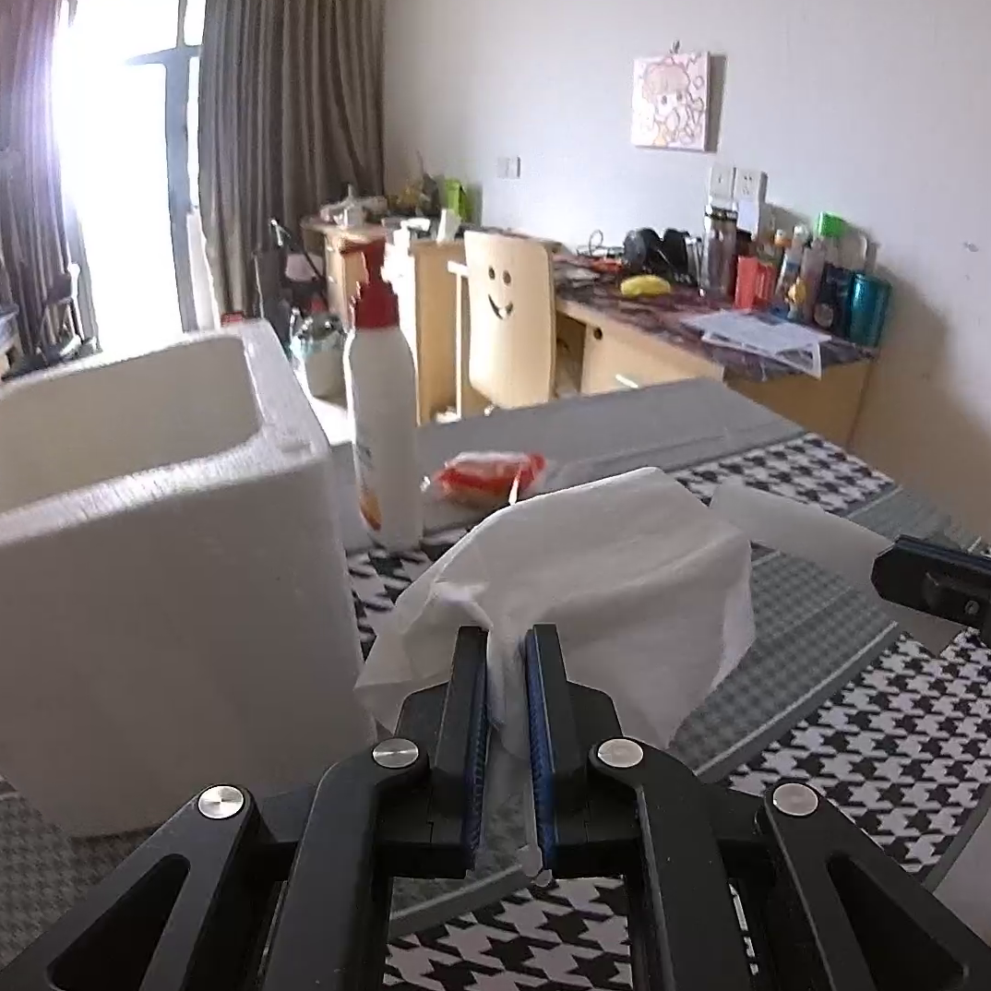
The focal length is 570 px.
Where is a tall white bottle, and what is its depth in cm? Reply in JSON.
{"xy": [383, 417], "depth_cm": 32.6}
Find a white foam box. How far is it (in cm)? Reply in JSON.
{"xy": [132, 555], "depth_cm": 13.3}
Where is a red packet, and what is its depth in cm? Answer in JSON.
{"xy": [492, 474], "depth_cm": 41.8}
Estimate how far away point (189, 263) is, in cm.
303.1
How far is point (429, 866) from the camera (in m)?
0.066
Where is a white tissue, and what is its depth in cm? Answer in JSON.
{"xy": [612, 592], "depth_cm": 13.8}
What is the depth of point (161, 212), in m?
2.775
